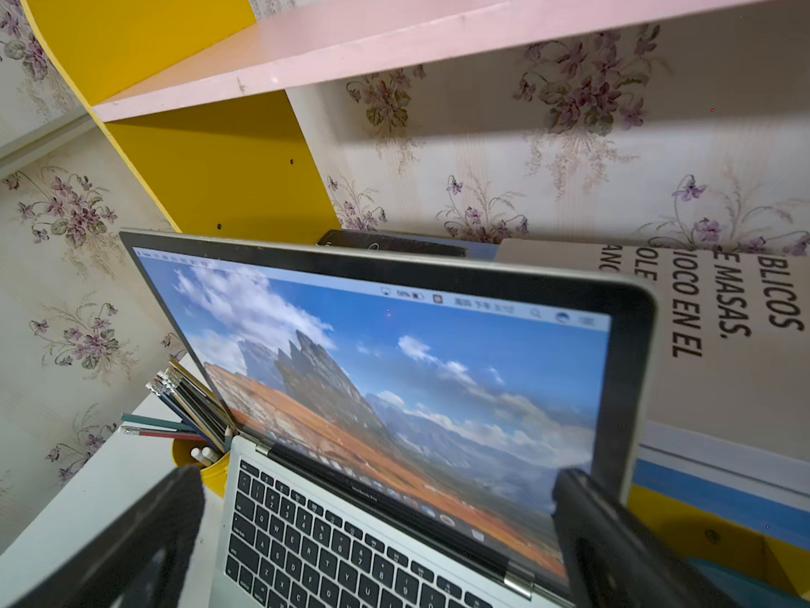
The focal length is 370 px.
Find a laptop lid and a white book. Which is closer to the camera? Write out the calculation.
Laptop lid: at (430, 378), depth ≈ 16.2 cm
White book: at (763, 407), depth ≈ 20.7 cm
Compare the depths: 16.2 < 20.7
Answer: laptop lid
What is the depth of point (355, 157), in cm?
53.8
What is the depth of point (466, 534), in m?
0.226
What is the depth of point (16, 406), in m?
0.566
